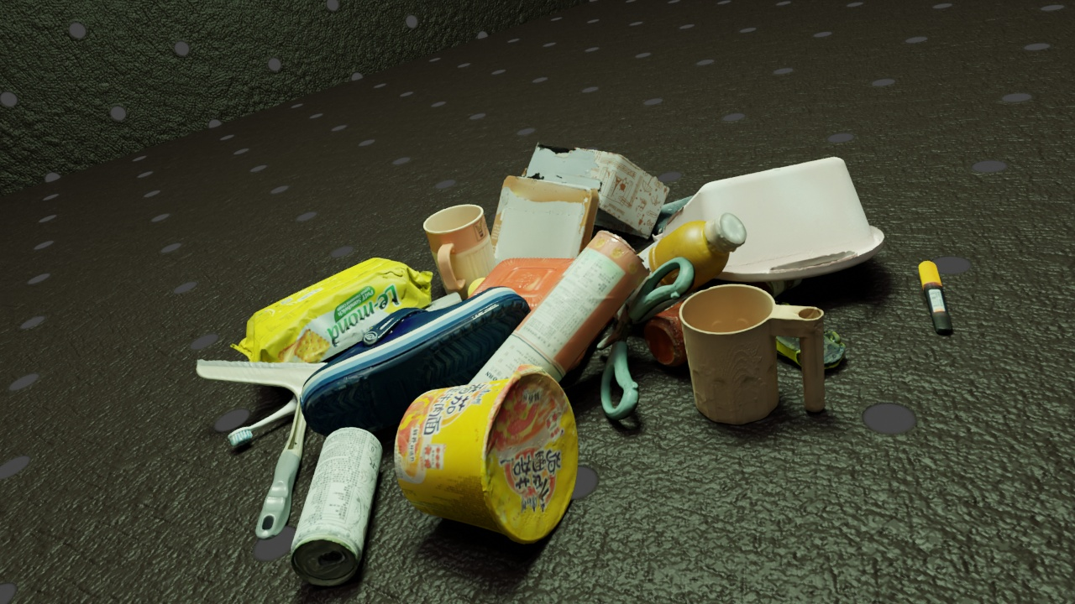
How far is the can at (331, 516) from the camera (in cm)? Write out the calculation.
Opposite edges: (361, 428), (316, 585)
Real size ≈ 14.6 cm
Apparent size = √((361 - 316)² + (585 - 428)²) = 163 px
Focal length ≈ 770 px
Depth = focal length × real size / apparent size = 770 × 14.6 / 163 = 69.0 cm
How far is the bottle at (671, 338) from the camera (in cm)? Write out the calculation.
Opposite edges: (665, 367), (794, 279)
Real size ≈ 16.8 cm
Apparent size = √((794 - 665)² + (367 - 279)²) = 156 px
Depth = focal length × real size / apparent size = 770 × 16.8 / 156 = 82.9 cm
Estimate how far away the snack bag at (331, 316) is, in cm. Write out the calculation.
Opposite edges: (247, 358), (432, 272)
Real size ≈ 26.1 cm
Apparent size = √((432 - 247)² + (358 - 272)²) = 204 px
Depth = focal length × real size / apparent size = 770 × 26.1 / 204 = 98.5 cm
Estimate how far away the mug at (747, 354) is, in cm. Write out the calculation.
Opposite edges: (685, 351), (823, 351)
Real size ≈ 12.6 cm
Apparent size = 823 - 685 = 138 px
Depth = focal length × real size / apparent size = 770 × 12.6 / 138 = 70.3 cm
